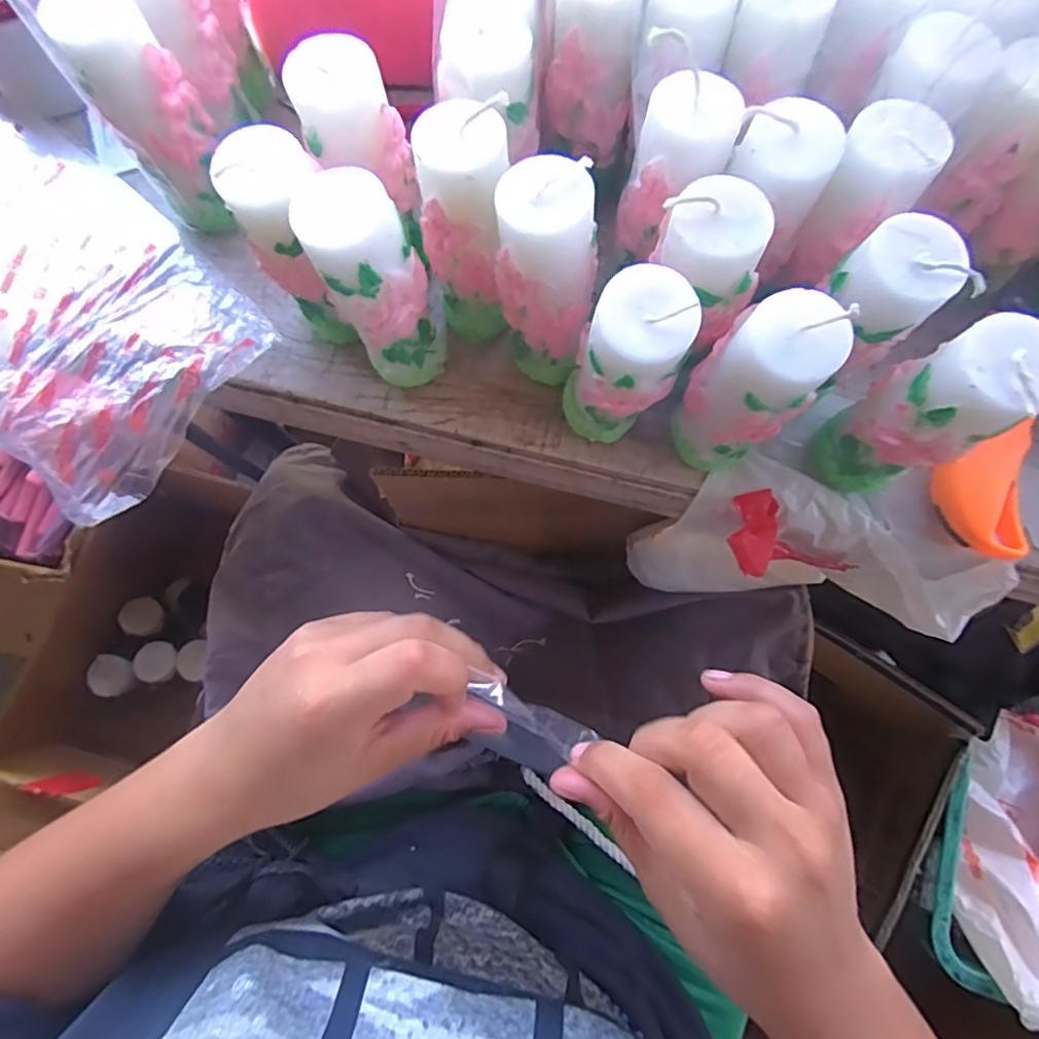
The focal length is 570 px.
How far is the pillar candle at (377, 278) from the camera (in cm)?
26.6
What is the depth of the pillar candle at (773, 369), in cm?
25.1
